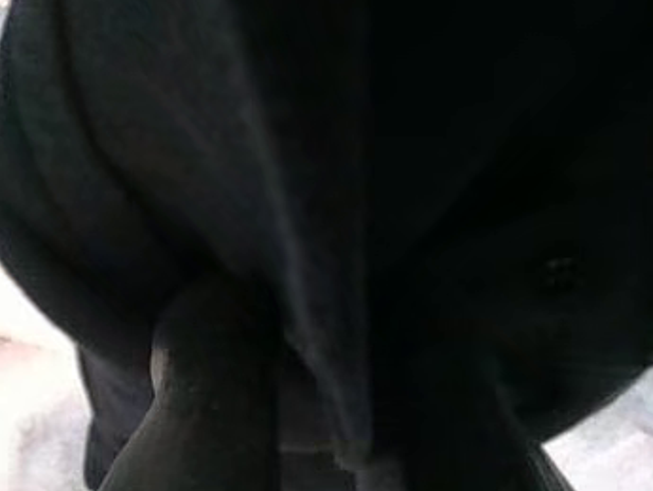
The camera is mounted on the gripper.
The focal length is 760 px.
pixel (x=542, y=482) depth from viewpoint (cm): 7
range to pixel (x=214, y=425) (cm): 6
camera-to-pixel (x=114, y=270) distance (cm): 10
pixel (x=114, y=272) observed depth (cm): 10
